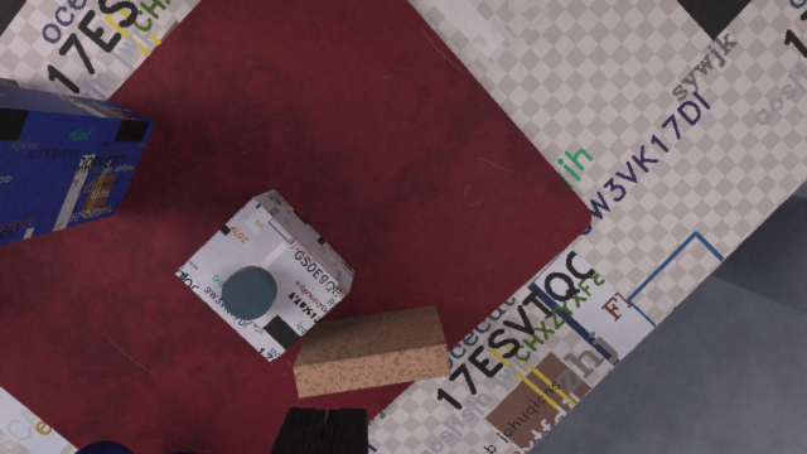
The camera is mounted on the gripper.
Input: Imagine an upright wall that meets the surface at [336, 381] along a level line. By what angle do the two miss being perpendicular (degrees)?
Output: about 0°
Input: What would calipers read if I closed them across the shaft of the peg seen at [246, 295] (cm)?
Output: about 2.3 centimeters
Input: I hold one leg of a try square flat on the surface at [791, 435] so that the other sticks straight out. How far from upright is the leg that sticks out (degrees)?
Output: about 90°
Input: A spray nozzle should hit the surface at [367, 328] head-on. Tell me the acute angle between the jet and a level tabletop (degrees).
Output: about 0°
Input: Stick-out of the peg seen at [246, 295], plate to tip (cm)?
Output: about 0.9 centimeters
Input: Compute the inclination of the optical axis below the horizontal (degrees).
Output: about 80°
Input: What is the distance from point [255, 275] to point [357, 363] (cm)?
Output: about 6.0 centimeters
